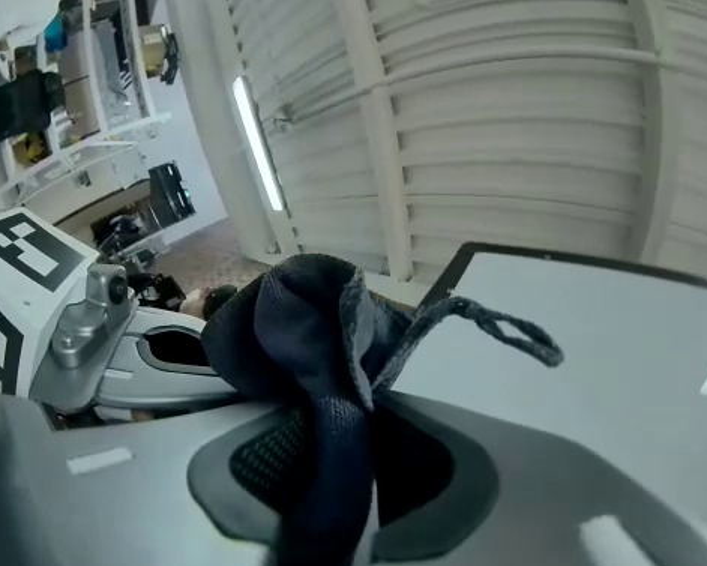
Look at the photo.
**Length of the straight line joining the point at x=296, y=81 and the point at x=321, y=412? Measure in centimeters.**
~205 cm

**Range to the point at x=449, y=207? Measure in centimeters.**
~125 cm

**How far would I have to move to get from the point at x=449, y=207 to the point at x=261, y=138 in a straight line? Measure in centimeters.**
~136 cm

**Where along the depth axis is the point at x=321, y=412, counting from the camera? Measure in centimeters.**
~8 cm

